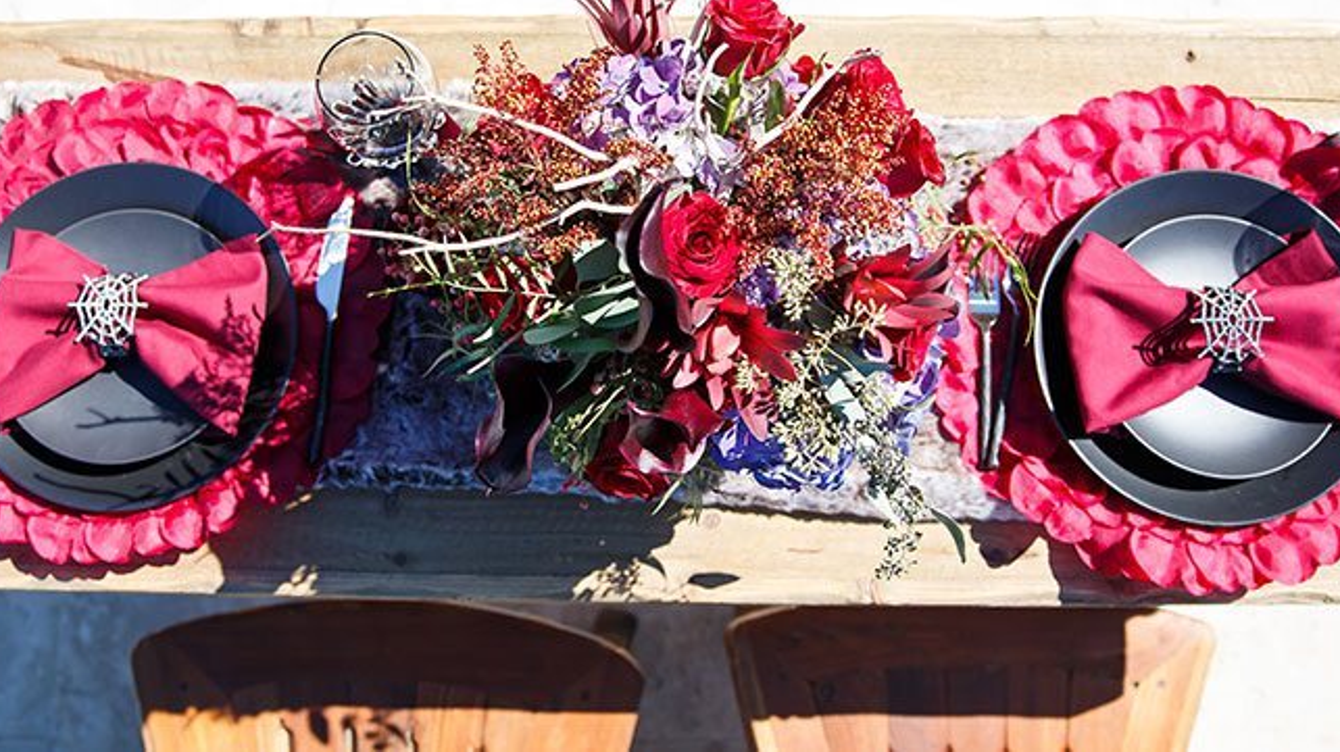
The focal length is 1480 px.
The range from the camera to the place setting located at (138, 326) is 1099 mm.
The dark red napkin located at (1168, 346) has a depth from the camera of 1086 mm.
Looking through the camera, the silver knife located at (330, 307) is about 1137 mm away.
